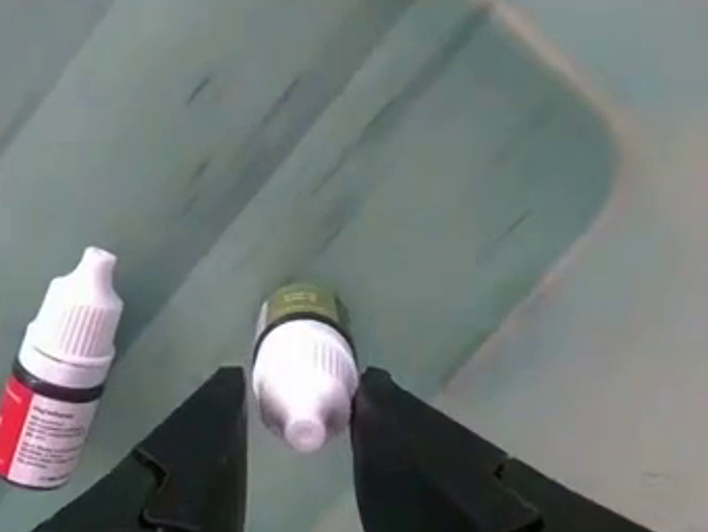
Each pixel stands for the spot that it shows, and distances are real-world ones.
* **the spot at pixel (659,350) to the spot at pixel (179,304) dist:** 106mm
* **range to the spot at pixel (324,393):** 99mm
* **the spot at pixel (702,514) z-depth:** 173mm
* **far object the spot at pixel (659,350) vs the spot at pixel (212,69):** The spot at pixel (659,350)
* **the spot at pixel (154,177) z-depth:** 130mm
